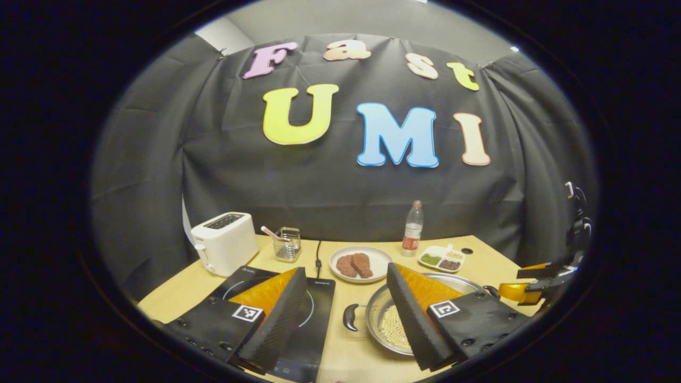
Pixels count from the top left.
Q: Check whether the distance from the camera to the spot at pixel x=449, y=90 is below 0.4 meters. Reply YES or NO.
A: NO
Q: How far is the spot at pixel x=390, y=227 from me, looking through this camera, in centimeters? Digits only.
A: 74.6
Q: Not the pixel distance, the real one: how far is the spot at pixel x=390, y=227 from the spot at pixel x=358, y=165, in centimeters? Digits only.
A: 35.0
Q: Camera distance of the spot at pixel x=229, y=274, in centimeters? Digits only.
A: 39.9
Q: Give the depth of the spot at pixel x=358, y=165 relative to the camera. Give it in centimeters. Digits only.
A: 71.3
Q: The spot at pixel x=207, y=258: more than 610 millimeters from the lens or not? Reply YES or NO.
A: NO
